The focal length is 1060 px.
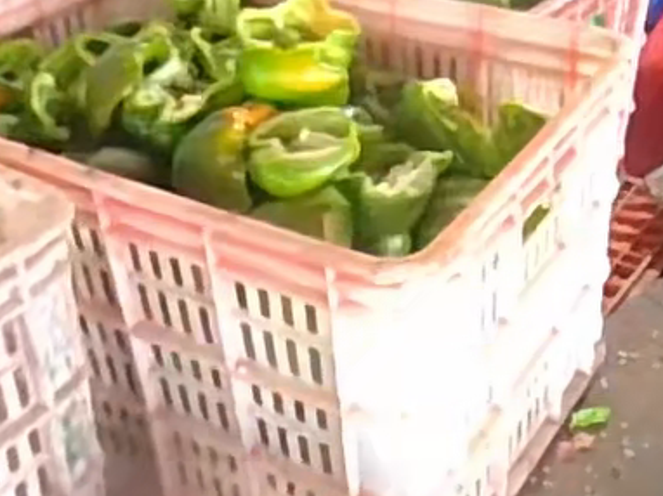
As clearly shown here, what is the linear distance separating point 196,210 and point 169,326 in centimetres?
11.7

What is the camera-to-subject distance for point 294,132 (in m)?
0.674

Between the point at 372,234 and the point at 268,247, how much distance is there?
0.096 m

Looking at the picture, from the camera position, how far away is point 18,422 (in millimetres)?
620

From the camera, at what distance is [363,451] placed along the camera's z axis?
634mm

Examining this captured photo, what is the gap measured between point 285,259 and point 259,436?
0.525 feet

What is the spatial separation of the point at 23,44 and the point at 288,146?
35.0cm

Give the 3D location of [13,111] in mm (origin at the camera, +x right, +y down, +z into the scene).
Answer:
(-239, -103, 840)

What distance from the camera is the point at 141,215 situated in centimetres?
62.8

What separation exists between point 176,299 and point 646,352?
43.6 cm

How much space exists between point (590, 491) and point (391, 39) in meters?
0.394

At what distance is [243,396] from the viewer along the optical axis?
0.669 metres

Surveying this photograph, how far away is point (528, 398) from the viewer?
2.519ft

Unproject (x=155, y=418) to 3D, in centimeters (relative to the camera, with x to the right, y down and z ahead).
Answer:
(-11.9, 11.7, 73.7)

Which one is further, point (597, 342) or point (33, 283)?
point (597, 342)

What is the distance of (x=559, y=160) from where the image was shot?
0.662 metres

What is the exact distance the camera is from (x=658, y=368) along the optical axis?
2.864 ft

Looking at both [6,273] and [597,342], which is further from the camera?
[597,342]

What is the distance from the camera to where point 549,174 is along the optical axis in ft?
2.119

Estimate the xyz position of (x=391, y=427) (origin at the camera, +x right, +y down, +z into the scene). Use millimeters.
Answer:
(36, 107, 626)
